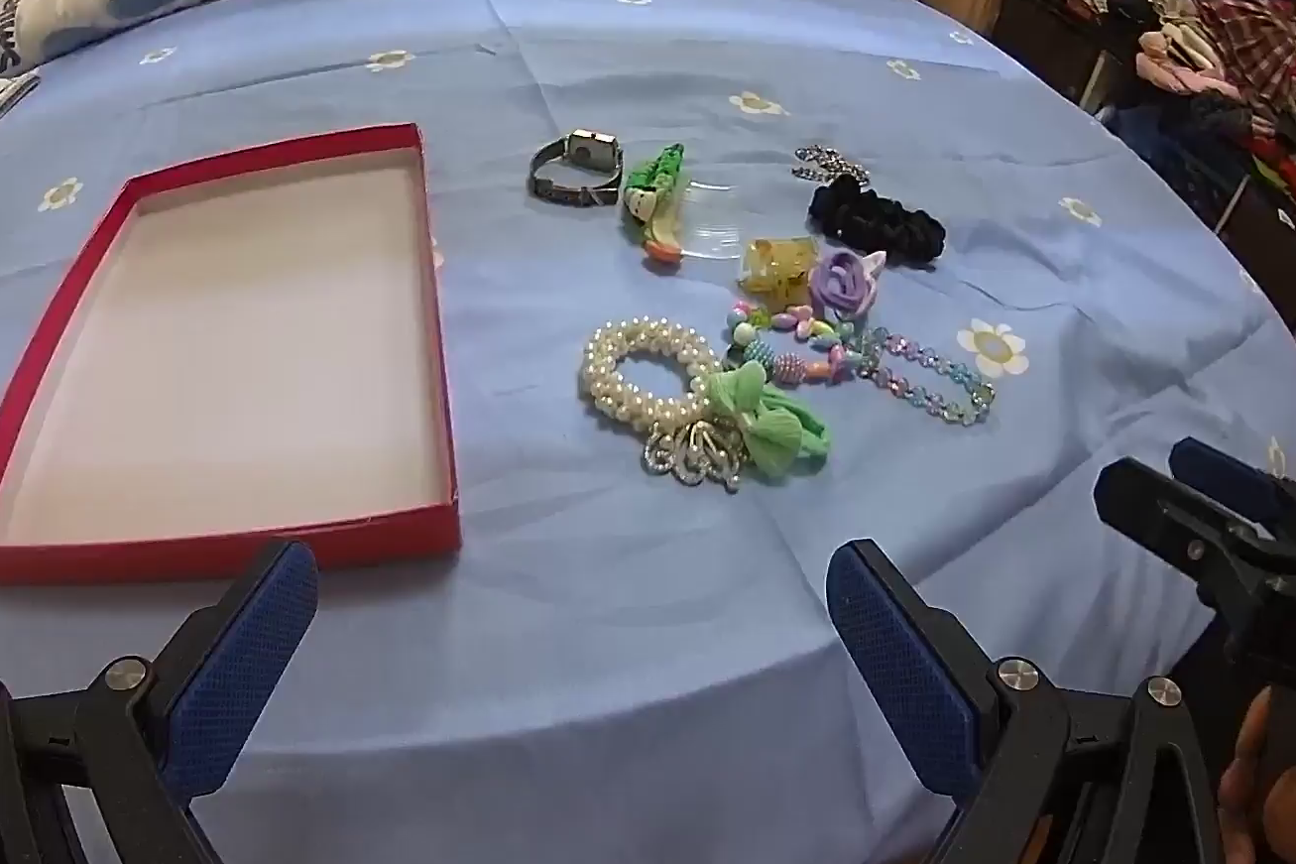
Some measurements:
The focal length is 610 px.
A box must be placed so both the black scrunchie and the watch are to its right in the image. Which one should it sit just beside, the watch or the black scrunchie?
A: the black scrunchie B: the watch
B
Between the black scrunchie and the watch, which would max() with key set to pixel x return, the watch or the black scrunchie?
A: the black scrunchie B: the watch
A
